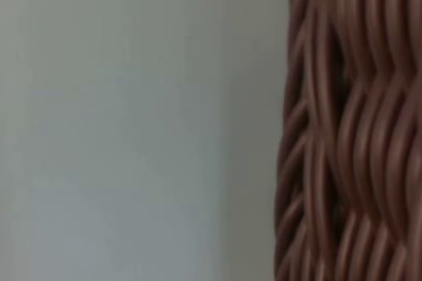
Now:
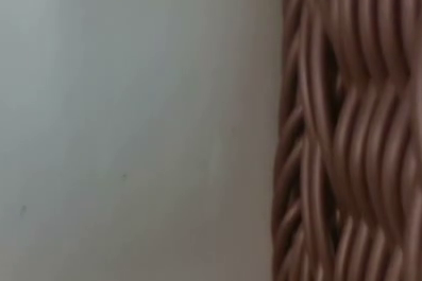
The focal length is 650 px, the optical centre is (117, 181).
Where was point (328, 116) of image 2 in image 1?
moved
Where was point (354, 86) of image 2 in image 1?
moved
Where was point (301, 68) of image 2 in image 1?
moved
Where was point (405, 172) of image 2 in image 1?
moved
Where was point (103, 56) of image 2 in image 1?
out of view
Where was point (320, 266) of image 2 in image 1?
moved
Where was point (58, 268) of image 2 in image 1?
out of view
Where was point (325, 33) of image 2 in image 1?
moved
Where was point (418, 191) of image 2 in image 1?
moved
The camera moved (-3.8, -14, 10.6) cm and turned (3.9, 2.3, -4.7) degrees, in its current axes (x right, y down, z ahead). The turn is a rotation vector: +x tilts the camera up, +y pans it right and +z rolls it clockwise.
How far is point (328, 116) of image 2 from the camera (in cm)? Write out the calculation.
Same point in image 1: it moved, so can't triangulate
Depth ~ 11.2 cm
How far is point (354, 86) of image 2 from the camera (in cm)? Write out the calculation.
Same point in image 1: it moved, so can't triangulate
Depth ~ 10.6 cm
